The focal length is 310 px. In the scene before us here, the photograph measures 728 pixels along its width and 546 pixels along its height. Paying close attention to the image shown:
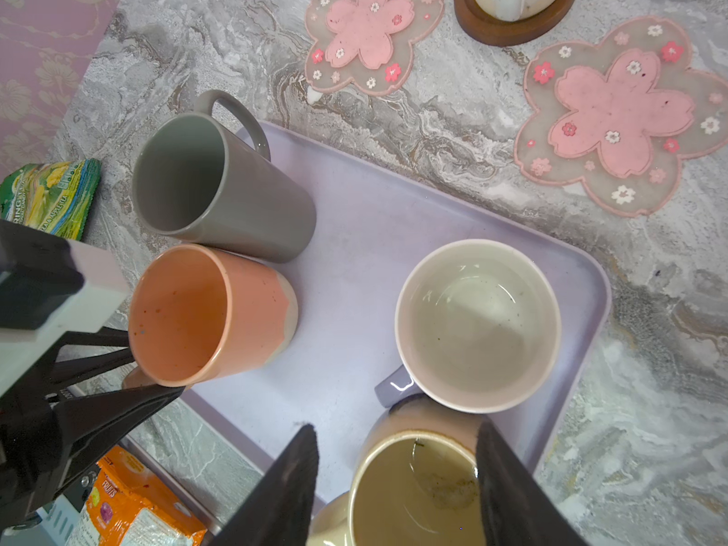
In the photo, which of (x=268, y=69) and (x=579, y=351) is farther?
(x=268, y=69)

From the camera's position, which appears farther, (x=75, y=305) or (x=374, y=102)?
(x=374, y=102)

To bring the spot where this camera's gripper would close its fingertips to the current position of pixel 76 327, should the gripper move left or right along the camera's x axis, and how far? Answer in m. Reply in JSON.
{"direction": "left", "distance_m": 0.142}

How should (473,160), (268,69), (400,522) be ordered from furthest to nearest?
1. (268,69)
2. (473,160)
3. (400,522)

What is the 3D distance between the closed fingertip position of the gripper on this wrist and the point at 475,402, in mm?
81

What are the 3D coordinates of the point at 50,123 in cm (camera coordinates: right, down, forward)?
(-48.3, -21.8, 52.6)

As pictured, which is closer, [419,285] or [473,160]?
[419,285]

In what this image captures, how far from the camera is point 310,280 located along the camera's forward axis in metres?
0.299

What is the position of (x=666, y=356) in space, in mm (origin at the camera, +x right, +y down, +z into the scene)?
(211, 55, 194)

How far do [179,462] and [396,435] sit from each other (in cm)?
27.3

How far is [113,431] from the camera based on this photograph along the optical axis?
218 millimetres

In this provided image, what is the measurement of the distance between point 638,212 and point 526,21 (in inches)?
6.95

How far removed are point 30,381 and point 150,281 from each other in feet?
0.260

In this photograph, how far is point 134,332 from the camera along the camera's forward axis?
0.229 meters

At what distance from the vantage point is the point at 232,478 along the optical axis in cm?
30.4

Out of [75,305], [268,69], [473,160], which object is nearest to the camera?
[75,305]

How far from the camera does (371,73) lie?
308 millimetres

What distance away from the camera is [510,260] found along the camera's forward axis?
0.531 ft

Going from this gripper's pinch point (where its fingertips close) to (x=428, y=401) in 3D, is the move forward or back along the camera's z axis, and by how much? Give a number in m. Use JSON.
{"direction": "forward", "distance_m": 0.089}

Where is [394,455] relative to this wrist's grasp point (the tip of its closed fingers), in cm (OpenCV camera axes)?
(1.3, 7.0, 12.0)

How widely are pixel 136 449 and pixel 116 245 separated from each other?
219mm

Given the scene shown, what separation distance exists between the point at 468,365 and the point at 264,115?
322 millimetres

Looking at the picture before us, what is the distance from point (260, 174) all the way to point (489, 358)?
8.25 inches

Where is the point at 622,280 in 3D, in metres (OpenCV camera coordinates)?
(0.192, 0.005, 0.209)

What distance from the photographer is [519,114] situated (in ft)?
0.821

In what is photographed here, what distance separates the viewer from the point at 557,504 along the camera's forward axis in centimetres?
20.8

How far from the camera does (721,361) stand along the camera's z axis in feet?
0.600
